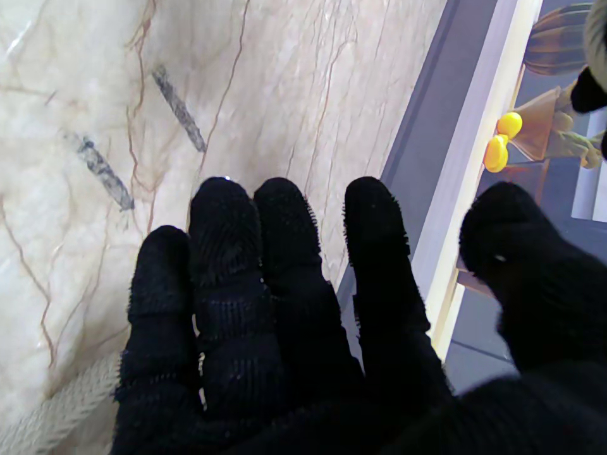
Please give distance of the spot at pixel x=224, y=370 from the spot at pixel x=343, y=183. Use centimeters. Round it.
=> 34 centimeters
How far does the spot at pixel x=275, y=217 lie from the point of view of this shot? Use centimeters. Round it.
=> 10 centimeters
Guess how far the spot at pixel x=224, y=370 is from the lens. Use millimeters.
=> 79 millimeters
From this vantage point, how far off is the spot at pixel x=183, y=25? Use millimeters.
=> 184 millimeters
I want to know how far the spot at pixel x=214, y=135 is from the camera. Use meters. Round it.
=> 0.22 meters
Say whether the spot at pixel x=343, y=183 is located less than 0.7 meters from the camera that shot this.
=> yes
